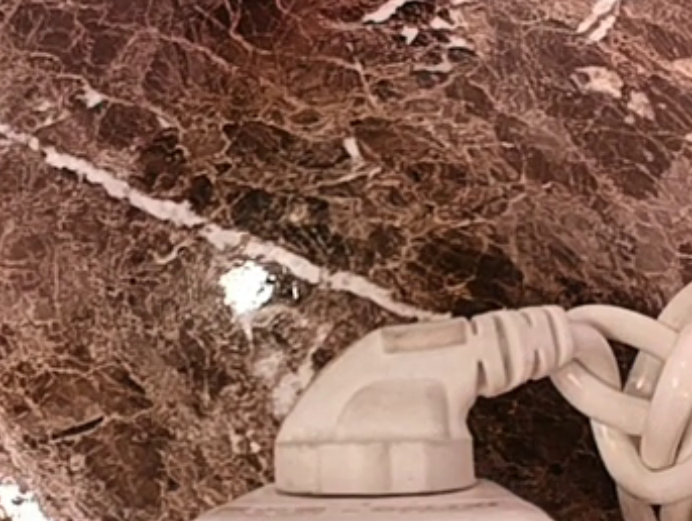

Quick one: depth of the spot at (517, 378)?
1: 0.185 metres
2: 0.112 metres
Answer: 2
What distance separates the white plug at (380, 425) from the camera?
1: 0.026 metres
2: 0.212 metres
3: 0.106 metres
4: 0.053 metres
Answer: 3
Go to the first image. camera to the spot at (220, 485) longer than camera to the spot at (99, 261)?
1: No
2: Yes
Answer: 1
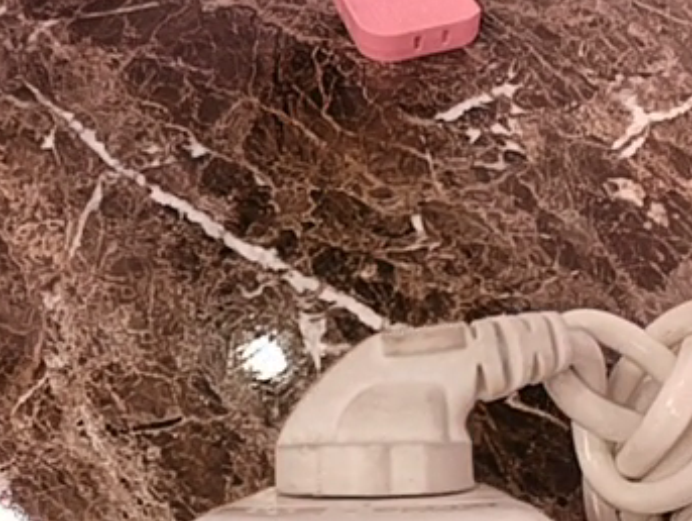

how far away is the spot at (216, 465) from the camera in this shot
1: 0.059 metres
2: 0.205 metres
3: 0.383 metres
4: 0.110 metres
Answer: 2
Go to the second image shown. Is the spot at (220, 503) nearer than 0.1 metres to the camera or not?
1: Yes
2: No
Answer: 2
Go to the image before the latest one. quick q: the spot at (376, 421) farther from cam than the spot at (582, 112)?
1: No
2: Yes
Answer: 1
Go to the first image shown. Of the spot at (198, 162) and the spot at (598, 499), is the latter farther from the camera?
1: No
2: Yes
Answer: 1
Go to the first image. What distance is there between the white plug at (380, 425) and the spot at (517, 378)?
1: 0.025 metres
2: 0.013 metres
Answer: 1
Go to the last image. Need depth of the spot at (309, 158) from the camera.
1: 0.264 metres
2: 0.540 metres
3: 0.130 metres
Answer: 1
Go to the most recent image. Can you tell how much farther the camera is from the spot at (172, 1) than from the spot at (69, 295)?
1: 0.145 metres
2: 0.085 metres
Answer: 2
